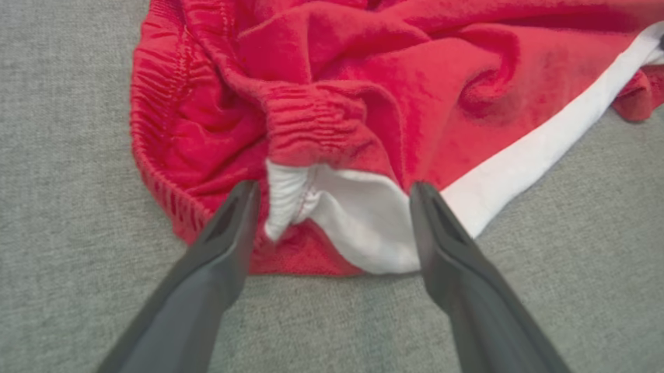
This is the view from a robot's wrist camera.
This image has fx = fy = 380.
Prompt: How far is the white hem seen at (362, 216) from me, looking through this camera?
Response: About 12 centimetres.

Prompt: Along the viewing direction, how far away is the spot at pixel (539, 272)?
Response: It's 15 centimetres away.

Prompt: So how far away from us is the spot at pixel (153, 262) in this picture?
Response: Around 11 centimetres.

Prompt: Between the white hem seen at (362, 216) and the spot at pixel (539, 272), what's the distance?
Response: Best guess: 8 centimetres.

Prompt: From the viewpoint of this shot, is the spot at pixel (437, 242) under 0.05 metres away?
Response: no

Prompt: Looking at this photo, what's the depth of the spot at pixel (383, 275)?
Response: Estimated at 13 centimetres.

